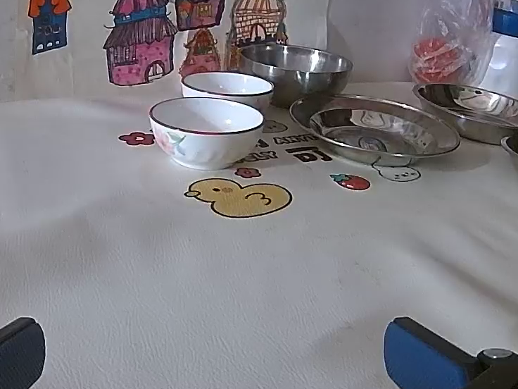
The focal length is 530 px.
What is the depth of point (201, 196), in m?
0.365
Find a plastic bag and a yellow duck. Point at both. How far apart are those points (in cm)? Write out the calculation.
Plastic bag: pixel (452, 42), depth ≈ 65.4 cm
Yellow duck: pixel (237, 201), depth ≈ 36.2 cm
Gap across the image ≈ 38.2 cm
Depth gap = 65.4 − 36.2 = 29.2 cm
Total distance = √(gap across the image² + depth gap²) = √(38.2² + 29.2²) = 48.1 cm
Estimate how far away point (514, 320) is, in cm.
24.9
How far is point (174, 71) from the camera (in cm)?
59.0
